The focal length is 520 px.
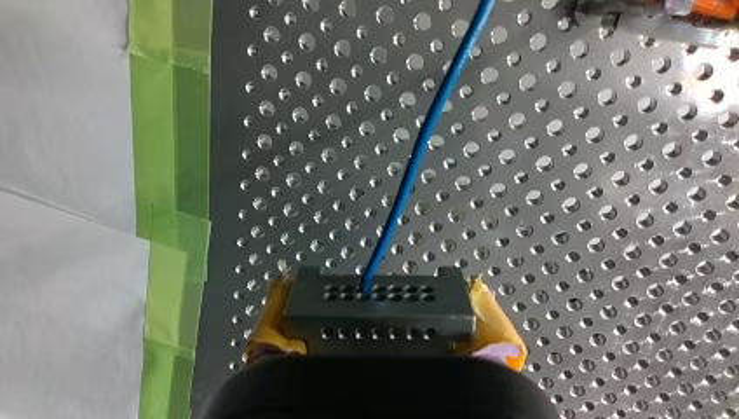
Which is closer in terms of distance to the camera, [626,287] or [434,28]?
[434,28]

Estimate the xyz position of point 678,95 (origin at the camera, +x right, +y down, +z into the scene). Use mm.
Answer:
(154, -65, 264)

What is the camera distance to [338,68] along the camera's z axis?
0.289 m

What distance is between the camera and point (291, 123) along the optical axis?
30.6cm

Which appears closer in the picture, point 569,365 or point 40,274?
point 569,365

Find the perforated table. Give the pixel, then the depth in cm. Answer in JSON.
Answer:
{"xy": [610, 262], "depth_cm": 30.7}

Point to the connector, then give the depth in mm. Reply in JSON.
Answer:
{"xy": [379, 309], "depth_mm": 113}

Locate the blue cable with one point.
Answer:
[419,161]

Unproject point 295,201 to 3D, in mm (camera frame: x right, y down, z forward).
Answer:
(-47, -14, 324)

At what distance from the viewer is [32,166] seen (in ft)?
1.157

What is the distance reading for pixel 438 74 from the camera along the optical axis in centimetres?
28.1

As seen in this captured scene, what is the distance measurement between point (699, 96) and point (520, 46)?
9.2 cm

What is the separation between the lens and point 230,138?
31.6 centimetres

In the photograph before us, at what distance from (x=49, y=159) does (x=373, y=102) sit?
0.222 metres

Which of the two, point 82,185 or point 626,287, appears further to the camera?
point 82,185

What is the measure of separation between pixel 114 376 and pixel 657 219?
0.399 meters

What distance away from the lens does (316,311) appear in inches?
4.45

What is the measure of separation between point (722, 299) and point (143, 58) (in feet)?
1.182

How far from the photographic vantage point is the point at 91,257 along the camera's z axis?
371mm

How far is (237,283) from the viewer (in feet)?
1.164
